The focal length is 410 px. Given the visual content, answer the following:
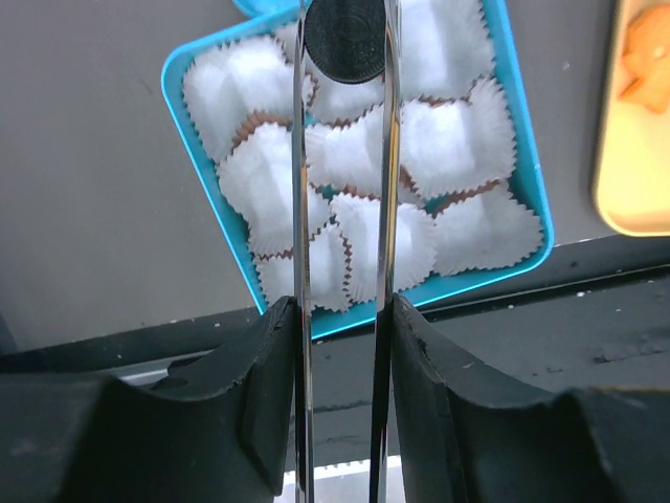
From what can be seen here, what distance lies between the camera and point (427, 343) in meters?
0.098

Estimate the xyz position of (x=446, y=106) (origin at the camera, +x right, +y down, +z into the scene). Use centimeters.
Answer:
(6.4, -8.8, 24.7)

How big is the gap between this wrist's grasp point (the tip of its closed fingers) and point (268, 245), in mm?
134

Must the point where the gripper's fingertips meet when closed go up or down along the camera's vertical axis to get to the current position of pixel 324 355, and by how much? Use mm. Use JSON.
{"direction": "down", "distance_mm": 63}

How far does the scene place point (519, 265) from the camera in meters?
0.252

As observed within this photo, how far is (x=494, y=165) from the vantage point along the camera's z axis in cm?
25.7

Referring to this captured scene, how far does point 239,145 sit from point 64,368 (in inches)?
10.09

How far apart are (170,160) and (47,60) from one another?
0.099 metres

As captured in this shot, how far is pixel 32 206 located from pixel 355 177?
0.236 m

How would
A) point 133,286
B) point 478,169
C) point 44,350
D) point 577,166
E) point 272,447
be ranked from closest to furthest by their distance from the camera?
point 272,447 < point 478,169 < point 577,166 < point 133,286 < point 44,350

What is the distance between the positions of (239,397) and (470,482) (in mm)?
38

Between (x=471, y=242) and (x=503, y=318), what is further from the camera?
(x=503, y=318)

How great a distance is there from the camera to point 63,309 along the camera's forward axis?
0.317m

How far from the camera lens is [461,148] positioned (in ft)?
0.863

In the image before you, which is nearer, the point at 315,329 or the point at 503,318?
the point at 315,329

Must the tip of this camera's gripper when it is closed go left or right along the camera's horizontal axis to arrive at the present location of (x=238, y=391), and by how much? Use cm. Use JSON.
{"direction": "left", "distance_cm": 1.8}

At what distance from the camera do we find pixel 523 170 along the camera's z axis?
0.798ft

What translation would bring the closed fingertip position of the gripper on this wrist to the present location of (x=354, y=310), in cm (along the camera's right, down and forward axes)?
(0.8, 2.0, 12.8)

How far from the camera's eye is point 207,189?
235 millimetres

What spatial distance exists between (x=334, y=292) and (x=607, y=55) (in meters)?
0.237

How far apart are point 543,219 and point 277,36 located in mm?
191

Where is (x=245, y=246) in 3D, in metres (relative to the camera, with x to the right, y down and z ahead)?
(-0.061, -0.003, 0.265)

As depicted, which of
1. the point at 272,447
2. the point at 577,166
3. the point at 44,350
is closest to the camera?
the point at 272,447

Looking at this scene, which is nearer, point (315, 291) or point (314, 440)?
point (315, 291)

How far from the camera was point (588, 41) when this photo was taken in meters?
0.261

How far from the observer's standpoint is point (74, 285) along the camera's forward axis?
0.311m

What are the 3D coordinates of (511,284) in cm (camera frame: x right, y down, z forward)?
(13.5, 2.6, 32.3)
